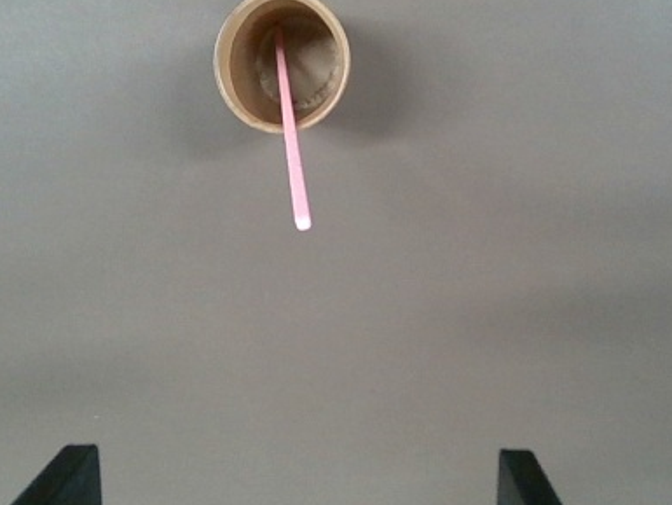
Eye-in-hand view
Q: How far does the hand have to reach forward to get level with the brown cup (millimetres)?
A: 364
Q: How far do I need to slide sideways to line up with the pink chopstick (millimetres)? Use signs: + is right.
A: -12
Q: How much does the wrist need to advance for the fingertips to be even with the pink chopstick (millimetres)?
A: 187
